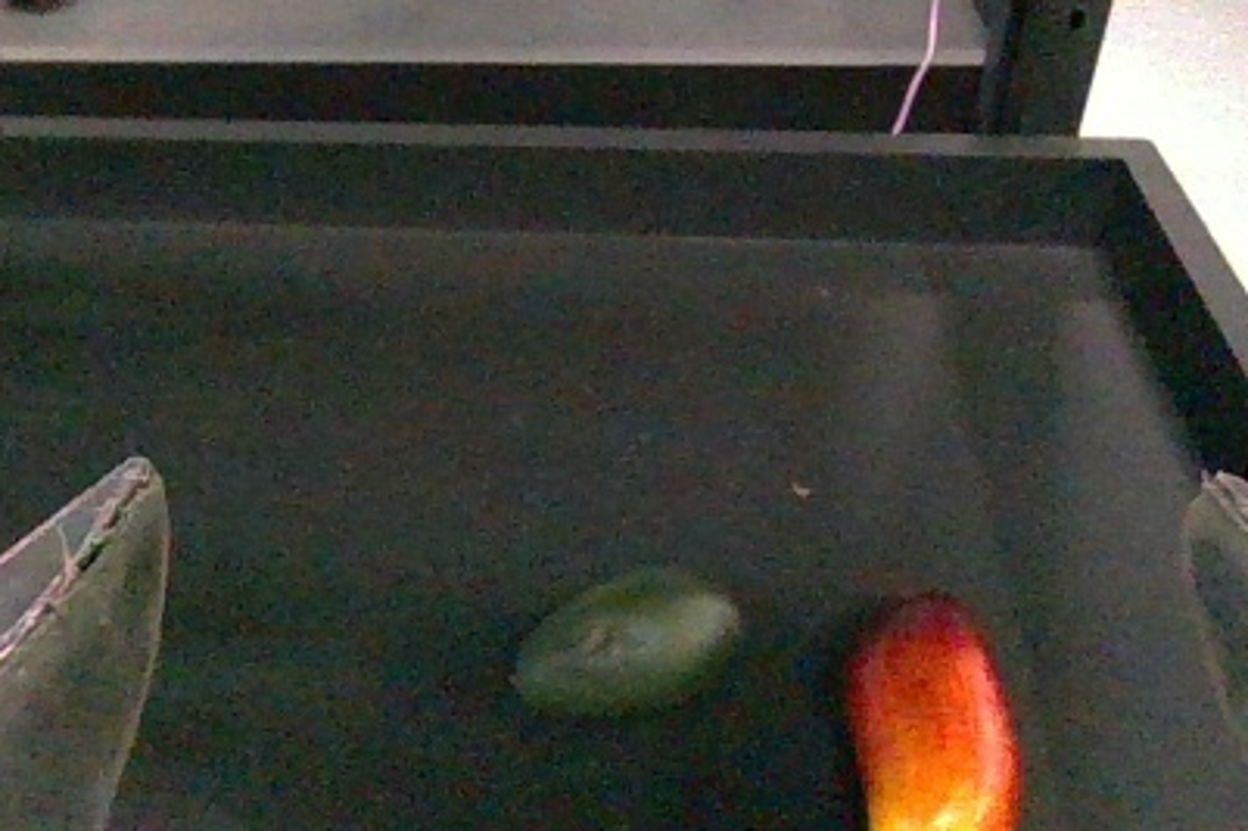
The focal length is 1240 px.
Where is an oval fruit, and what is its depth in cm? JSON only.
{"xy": [935, 739], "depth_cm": 45.8}
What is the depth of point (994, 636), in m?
0.554
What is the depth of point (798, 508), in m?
0.624
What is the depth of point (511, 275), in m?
0.800
